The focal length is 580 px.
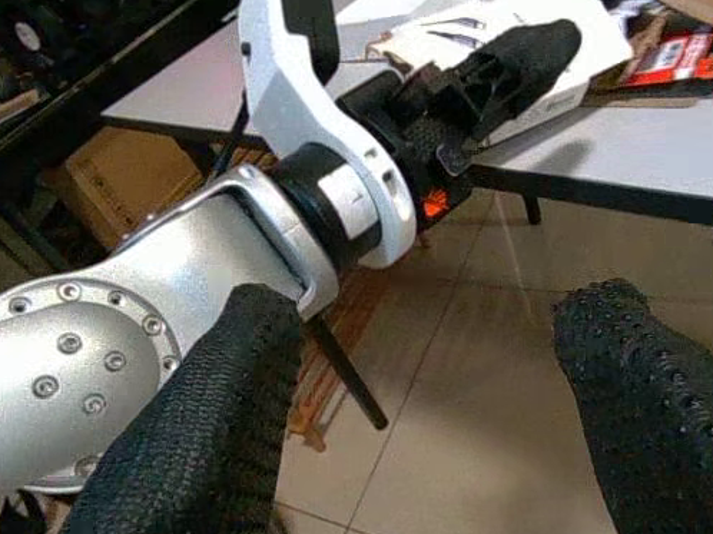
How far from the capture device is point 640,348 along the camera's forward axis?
76 mm

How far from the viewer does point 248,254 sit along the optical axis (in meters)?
0.19

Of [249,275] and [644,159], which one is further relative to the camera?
[644,159]

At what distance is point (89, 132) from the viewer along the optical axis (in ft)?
3.05

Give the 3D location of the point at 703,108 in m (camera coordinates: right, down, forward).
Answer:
(0.154, -0.071, 0.244)

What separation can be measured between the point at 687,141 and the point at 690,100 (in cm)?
3.1

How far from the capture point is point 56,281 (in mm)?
169

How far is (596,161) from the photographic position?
246 millimetres

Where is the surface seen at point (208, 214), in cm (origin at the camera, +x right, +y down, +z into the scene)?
(-4.8, -1.7, 18.8)

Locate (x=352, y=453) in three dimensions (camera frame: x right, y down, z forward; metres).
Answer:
(-0.006, 0.326, 1.010)

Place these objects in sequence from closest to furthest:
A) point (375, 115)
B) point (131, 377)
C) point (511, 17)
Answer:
1. point (131, 377)
2. point (375, 115)
3. point (511, 17)

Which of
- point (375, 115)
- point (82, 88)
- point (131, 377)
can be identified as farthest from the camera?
point (82, 88)

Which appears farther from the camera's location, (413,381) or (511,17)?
(413,381)

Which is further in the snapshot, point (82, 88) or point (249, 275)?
point (82, 88)

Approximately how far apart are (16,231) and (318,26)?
819 millimetres

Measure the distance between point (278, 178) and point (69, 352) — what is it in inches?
3.28

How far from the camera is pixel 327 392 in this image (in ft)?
3.52

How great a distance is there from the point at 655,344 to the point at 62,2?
121.1 cm

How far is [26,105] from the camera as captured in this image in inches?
35.83

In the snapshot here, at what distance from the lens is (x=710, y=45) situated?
26.3 cm

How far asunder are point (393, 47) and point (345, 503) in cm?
83.5

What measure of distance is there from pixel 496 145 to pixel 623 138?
0.198 feet

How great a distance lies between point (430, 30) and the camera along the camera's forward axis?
298 millimetres
